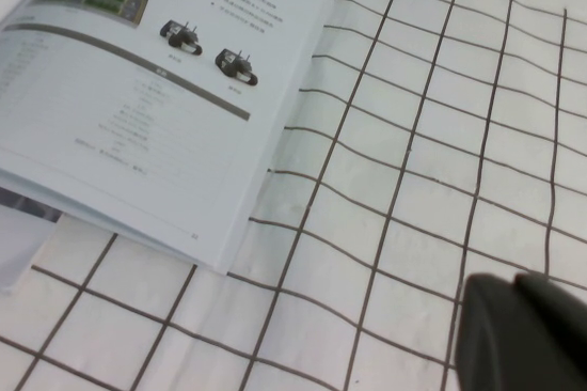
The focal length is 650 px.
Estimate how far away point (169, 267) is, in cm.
35.0
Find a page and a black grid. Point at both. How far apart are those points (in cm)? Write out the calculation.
Page: at (130, 92), depth ≈ 40.7 cm
Black grid: at (301, 231), depth ≈ 37.4 cm
Offset in the image plane ≈ 13.4 cm
Depth offset = 40.7 − 37.4 = 3.3 cm
Total distance = √(offset in the image plane² + depth offset²) = √(13.4² + 3.3²) = 13.8 cm
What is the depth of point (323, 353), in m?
0.33
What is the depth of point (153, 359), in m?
0.32
